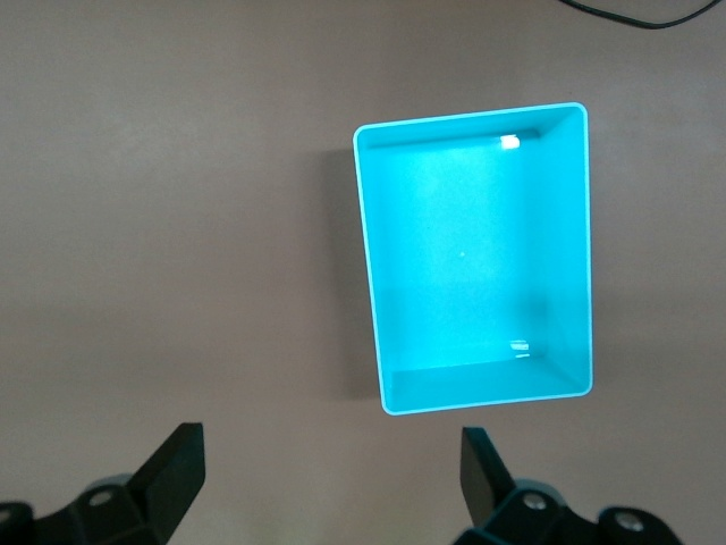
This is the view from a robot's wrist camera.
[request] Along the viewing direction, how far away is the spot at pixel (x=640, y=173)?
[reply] 554 mm
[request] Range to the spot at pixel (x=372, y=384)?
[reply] 601 mm
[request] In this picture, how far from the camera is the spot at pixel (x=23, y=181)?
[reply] 555 mm
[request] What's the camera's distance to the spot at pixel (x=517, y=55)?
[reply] 530 mm
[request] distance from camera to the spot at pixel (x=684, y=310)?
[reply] 584 mm
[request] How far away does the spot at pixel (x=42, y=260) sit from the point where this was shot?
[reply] 572 mm
